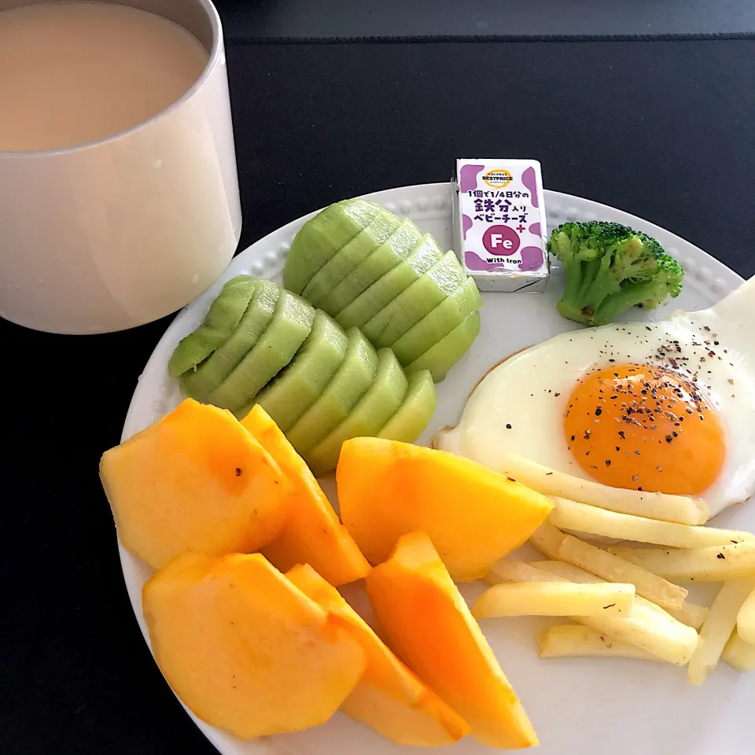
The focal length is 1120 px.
End to end, the french fry at [604, 494] spans about 2.2 in.
End to end, the small cheese box spans about 1.6 in.
The estimated depth of the egg yolk from the camera is 11.9 in.
